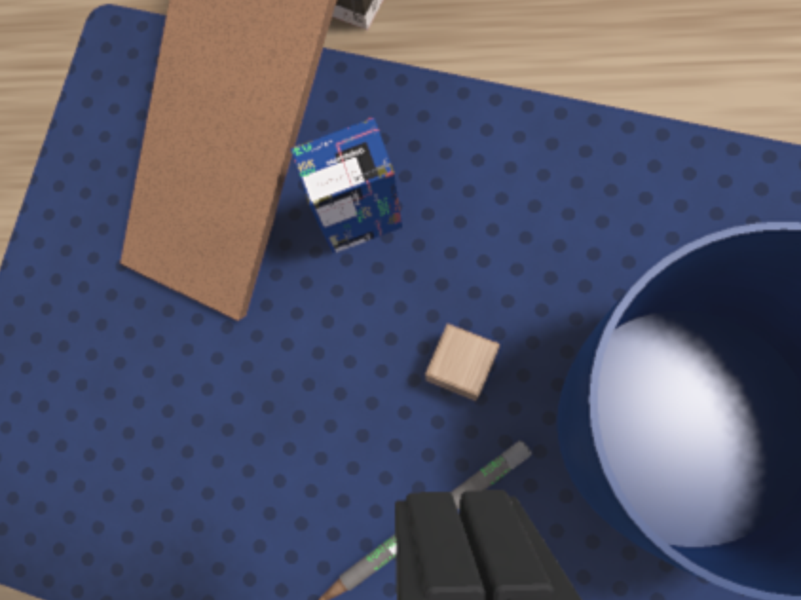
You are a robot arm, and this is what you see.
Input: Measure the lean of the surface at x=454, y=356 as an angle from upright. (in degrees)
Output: 90
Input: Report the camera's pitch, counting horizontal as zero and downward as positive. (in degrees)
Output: 77
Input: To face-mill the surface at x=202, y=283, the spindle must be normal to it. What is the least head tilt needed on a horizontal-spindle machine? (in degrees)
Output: 58
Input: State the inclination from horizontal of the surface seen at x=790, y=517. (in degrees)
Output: 83
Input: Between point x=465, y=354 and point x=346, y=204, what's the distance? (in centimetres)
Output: 8.3
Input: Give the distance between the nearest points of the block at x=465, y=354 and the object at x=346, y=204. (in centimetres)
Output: 5.6
